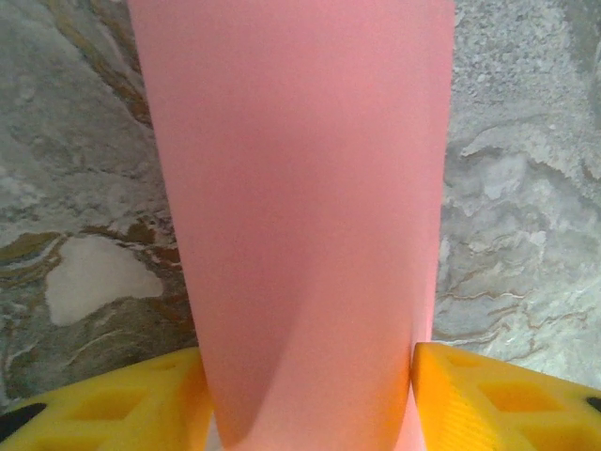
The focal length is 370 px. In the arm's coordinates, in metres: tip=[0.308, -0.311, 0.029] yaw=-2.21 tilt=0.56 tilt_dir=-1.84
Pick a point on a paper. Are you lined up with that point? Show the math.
Paper: pixel (300, 188)
Where the gripper would land: (310, 364)
Gap right in the image ≈ -0.009 m
Gap up in the image ≈ 0.047 m
Image right, in the arm's axes = (cos(yaw), sin(yaw)) = (cos(-2.21), sin(-2.21)) = (-0.597, -0.803)
Image up, in the arm's axes = (-sin(yaw), cos(yaw)) = (0.803, -0.597)
Move = gap right × image right + gap up × image up = -0.009 × (-0.597, -0.803) + 0.047 × (0.803, -0.597) = (0.043, -0.021) m
New position = tip + move = (0.308, -0.311) + (0.043, -0.021) = (0.351, -0.332) m
Distance to move = √(0.043² + (-0.021)²) = 0.048 m
Lined up (within 0.02 m)? 0.048 ≥ 0.02, so no
